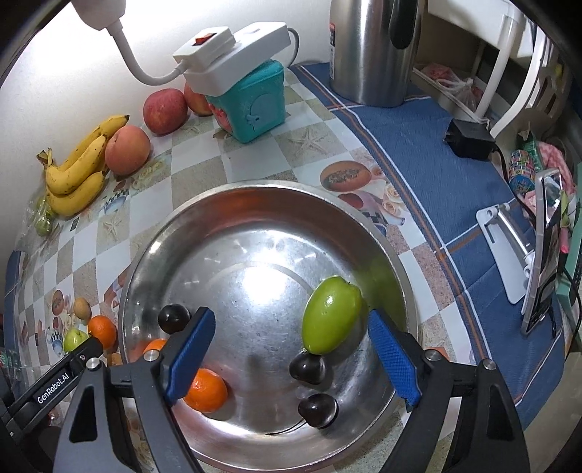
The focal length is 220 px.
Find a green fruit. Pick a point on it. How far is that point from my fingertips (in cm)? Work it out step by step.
Where the fingertips would meet: at (291, 311), depth: about 12.9 cm
Green fruit: at (334, 306), depth: about 13.8 cm
Ahead = object depth - fingertip depth = 13.8 - 12.9 = 0.9 cm
Right of the fingertips: about 2.7 cm
Down from the fingertips: about -0.1 cm
Distance = sqrt(ahead^2 + right^2 + down^2) = sqrt(0.9^2 + 2.7^2 + (-0.1)^2) = 2.8 cm
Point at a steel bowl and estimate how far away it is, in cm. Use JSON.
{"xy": [247, 251], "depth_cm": 19.2}
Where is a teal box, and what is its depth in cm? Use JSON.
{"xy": [251, 107], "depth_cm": 19.9}
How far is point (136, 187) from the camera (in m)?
0.239
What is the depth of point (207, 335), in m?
0.095
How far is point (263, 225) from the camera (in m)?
0.194
